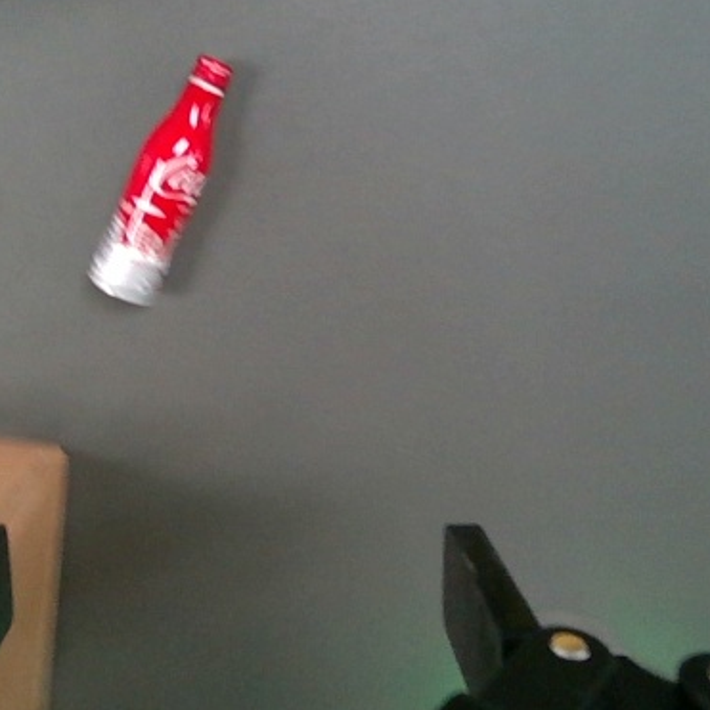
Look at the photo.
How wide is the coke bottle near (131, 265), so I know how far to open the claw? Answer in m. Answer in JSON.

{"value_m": 0.051}

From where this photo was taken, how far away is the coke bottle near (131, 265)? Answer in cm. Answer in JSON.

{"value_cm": 55.9}

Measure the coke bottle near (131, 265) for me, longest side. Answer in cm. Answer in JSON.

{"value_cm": 19.3}

